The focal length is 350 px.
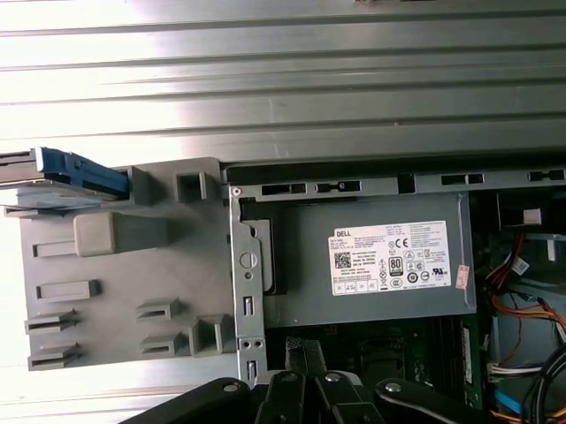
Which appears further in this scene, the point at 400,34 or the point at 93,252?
the point at 400,34

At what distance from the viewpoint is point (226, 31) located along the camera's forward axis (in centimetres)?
38.4

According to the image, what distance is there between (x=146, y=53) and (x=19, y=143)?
6.69 inches

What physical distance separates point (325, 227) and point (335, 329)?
0.169m

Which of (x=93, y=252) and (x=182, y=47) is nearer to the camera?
(x=93, y=252)

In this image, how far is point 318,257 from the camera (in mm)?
222

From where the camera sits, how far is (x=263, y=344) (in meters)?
0.206

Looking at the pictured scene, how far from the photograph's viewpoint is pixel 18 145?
37.7 centimetres

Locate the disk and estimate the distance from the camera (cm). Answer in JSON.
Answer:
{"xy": [66, 172], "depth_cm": 23.4}

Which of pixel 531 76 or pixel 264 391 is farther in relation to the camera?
pixel 531 76

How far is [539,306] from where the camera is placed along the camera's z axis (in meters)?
0.327

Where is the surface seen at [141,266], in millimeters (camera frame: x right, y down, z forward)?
(-150, 53, 369)

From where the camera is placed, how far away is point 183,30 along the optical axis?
383 millimetres

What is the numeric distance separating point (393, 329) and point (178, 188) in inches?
10.22

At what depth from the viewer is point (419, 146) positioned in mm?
384

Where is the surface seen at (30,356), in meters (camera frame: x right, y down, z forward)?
(-0.252, 0.139, 0.344)

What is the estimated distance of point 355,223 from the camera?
22.3cm

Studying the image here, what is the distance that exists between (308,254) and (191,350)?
18.3cm
